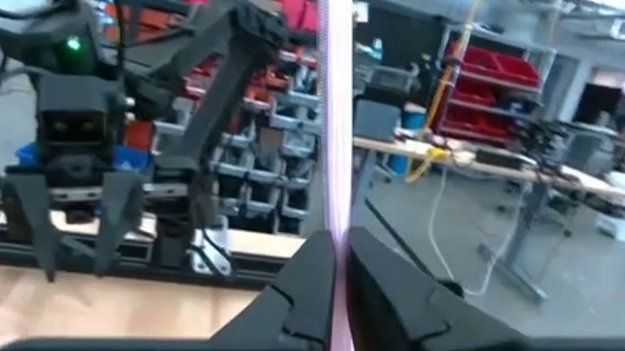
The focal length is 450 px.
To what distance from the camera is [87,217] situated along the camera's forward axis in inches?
13.64

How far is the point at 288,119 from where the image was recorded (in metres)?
2.167

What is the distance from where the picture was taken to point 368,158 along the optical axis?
2.647m

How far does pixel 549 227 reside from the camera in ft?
12.790

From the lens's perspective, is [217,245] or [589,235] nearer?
[217,245]

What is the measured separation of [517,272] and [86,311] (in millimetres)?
2914

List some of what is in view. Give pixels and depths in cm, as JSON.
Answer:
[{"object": "pink utensil", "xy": [332, 83], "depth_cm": 10.3}]

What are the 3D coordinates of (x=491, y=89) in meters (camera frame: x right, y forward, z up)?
(1.704, 4.357, 0.828)

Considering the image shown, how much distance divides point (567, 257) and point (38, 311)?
152.01 inches

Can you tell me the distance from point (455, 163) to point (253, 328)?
2.402m

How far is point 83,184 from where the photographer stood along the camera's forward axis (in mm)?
332

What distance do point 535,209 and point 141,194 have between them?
117.79 inches

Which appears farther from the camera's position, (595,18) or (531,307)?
(595,18)

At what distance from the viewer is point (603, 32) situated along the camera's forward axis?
15.998 ft

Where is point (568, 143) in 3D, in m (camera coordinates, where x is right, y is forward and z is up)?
(1.970, 3.536, 0.252)

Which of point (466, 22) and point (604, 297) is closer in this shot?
point (604, 297)

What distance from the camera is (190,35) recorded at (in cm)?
49.6

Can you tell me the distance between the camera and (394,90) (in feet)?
7.620
